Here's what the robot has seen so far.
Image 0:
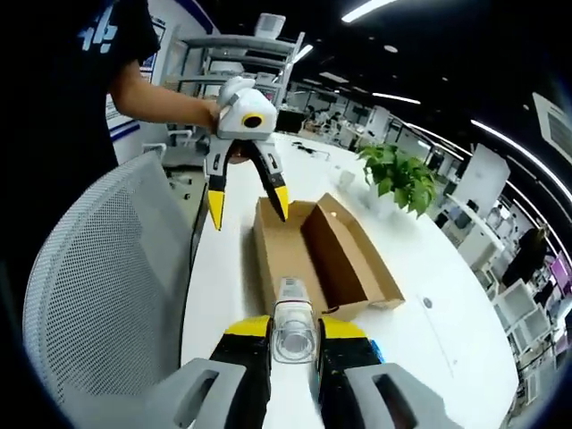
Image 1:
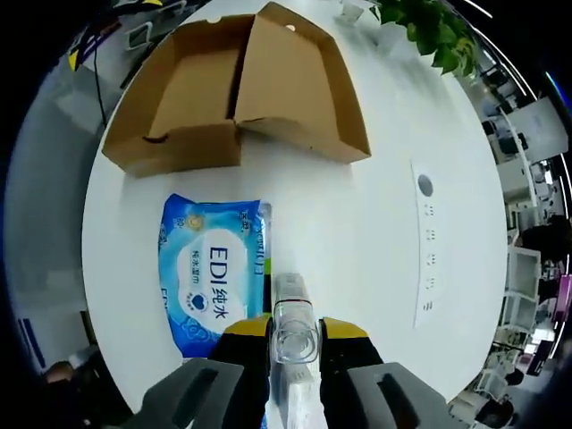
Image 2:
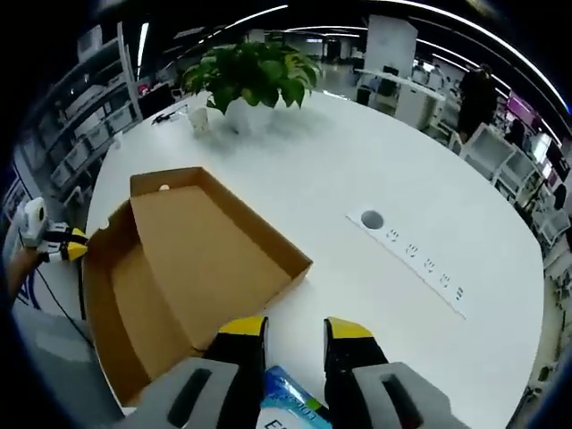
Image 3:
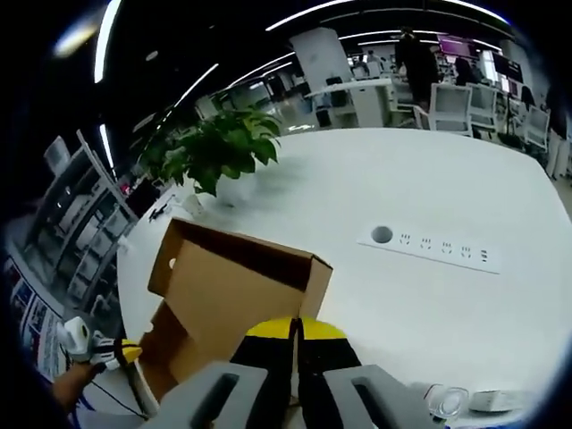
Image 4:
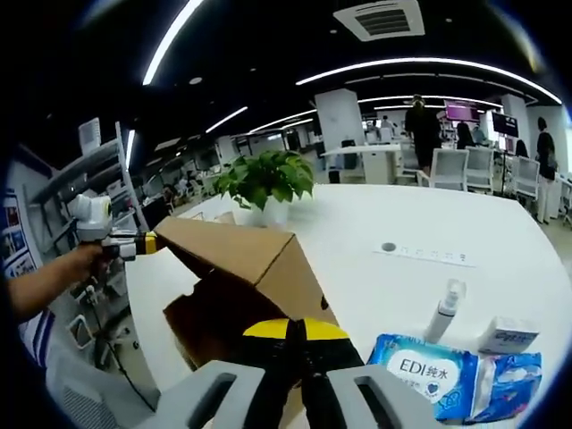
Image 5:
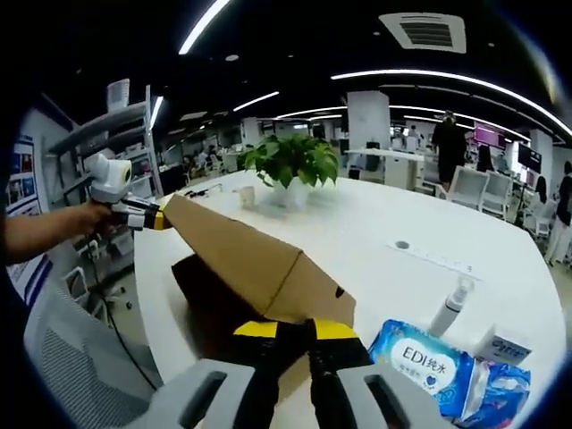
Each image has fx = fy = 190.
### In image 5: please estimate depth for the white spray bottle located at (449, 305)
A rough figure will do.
7 inches

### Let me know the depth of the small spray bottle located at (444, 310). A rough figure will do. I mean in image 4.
7 inches

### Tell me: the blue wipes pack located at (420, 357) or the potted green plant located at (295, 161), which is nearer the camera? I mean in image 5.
the blue wipes pack

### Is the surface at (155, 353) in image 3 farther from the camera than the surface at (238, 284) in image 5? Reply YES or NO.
YES

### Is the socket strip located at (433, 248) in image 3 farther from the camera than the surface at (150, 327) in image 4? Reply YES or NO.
NO

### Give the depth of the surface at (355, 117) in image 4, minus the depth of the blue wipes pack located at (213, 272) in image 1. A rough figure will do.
177 inches

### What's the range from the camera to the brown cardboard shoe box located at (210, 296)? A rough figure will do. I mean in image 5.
12 inches

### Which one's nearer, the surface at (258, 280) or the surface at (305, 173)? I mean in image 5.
the surface at (258, 280)

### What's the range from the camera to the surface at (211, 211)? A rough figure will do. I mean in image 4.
48 inches

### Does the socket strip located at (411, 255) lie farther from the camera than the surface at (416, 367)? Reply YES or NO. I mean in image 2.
YES

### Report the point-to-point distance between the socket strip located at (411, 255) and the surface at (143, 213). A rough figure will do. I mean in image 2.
17 inches

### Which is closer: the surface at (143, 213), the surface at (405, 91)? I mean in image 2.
the surface at (143, 213)

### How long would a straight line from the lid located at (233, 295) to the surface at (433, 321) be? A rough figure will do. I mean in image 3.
11 inches

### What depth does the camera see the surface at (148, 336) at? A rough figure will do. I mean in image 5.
9 inches

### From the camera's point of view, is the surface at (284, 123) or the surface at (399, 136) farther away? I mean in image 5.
the surface at (284, 123)

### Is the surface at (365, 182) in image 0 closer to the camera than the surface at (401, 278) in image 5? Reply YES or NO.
NO

